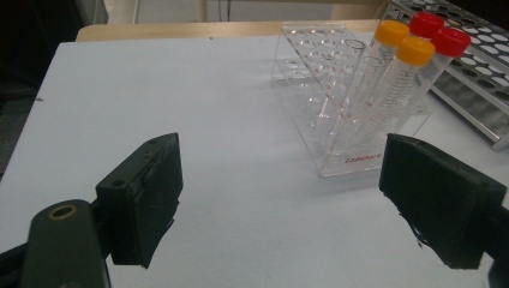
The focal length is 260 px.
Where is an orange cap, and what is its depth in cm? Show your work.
Position in the image: (393, 30)
Endpoints: (386, 44), (398, 21)
Size in pixels = sqrt((398 - 386)**2 + (44 - 21)**2) = 26 px
Real size ~ 1.9 cm
Distance = focal length * real size / size in pixels = 260 * 1.9 / 26 = 19.0 cm
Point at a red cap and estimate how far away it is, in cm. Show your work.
Position in the image: (451, 40)
Endpoints: (436, 35), (465, 49)
Size in pixels = sqrt((465 - 436)**2 + (49 - 35)**2) = 32 px
Real size ~ 2.0 cm
Distance = focal length * real size / size in pixels = 260 * 2.0 / 32 = 16.2 cm
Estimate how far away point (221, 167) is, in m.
0.233
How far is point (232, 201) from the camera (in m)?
0.212
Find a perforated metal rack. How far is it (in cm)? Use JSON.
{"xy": [471, 87], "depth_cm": 29.7}
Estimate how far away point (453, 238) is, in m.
0.071
